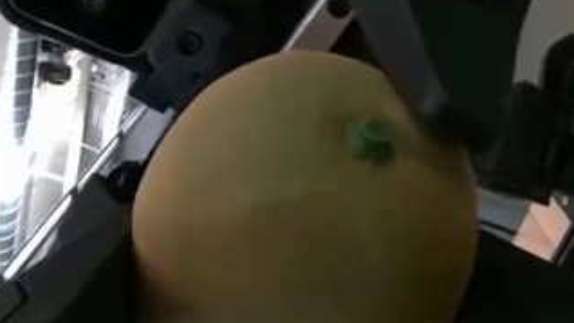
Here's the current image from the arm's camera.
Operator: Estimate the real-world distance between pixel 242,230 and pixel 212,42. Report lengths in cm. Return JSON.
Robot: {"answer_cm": 10.2}
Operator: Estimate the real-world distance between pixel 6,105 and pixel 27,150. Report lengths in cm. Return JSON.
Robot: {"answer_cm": 58.2}
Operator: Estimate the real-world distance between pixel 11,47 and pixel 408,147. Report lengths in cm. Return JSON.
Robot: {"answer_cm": 430.6}
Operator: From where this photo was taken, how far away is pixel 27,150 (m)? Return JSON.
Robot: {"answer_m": 4.460}
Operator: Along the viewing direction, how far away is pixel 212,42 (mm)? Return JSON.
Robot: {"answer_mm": 168}
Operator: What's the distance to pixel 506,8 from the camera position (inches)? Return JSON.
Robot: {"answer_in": 4.5}
